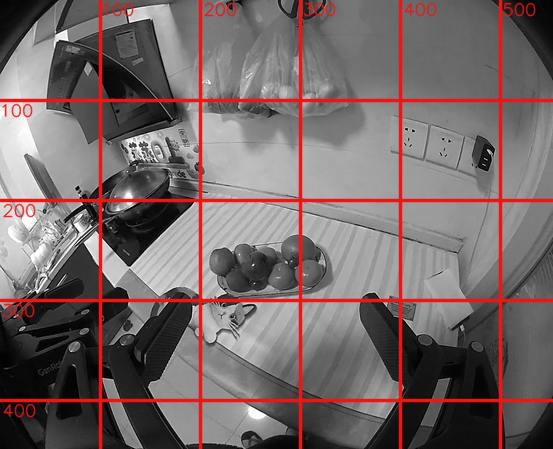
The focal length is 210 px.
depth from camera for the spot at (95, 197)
~0.936 m
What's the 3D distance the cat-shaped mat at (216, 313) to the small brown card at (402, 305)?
~0.454 m
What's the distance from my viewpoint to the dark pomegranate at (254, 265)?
~0.467 m
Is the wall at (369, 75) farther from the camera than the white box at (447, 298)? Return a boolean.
false
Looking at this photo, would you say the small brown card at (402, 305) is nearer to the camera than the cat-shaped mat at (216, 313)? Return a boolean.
true
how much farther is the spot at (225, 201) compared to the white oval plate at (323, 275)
~0.333 m
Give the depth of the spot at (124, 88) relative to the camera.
~0.499 m
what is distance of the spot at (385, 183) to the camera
~0.501 m
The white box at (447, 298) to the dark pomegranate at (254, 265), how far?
~0.491 m
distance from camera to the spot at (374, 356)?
~0.357 m
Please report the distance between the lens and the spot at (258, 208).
~0.765 m
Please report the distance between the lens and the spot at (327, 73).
~0.326 m
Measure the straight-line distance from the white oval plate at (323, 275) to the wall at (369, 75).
~0.479 m
